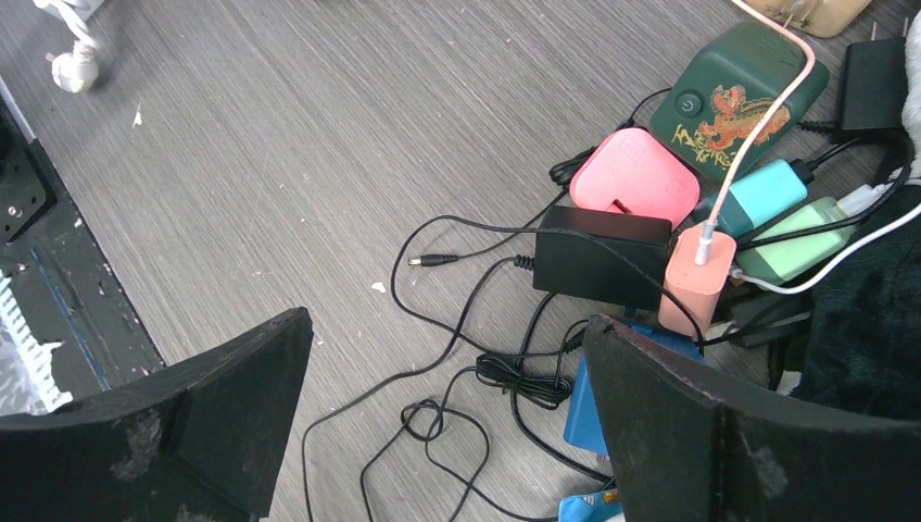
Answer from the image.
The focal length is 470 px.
the black adapter near (874,78) lateral side vs the fingertips: right
end effector lateral offset to the blue power strip near (583,435): 3 inches right
the black adapter near (874,78) depth along approach from the gripper tips: 6 inches
fingertips to the dark green block near (740,71) along approach axis: 5 inches
the dark green block near (740,71) lateral offset from jaws: 5 inches right
